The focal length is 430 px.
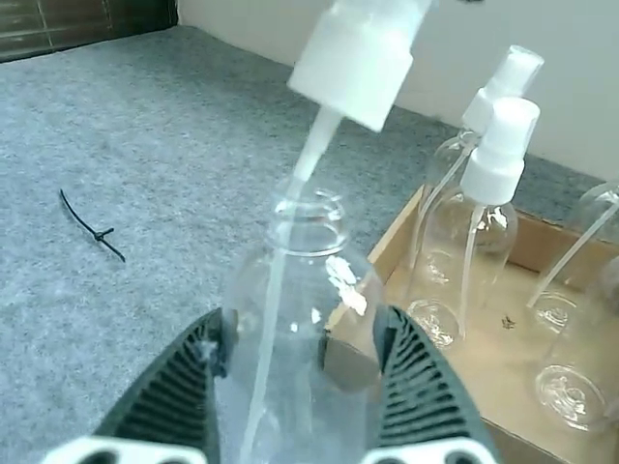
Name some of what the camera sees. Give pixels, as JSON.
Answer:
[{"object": "clear bottle", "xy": [291, 319]}]

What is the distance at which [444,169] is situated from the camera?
25.4 centimetres

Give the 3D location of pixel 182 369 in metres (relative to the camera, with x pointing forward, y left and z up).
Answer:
(0.097, 0.031, -0.030)

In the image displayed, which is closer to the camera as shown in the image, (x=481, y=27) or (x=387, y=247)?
(x=387, y=247)

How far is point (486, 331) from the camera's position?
0.856 ft

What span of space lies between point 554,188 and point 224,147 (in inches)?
11.87

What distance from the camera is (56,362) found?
0.23m

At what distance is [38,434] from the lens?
0.661ft

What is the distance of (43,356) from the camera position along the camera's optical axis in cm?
23.2

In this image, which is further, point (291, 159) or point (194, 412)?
point (291, 159)

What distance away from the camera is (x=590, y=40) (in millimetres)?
365

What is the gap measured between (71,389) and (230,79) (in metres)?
0.41

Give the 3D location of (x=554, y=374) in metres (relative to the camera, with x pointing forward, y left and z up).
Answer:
(0.240, -0.128, -0.078)

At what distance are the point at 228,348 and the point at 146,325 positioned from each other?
155mm

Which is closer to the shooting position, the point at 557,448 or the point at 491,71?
the point at 557,448

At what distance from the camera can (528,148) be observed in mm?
436

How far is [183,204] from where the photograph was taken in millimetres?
339

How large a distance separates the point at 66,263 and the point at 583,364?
320 mm
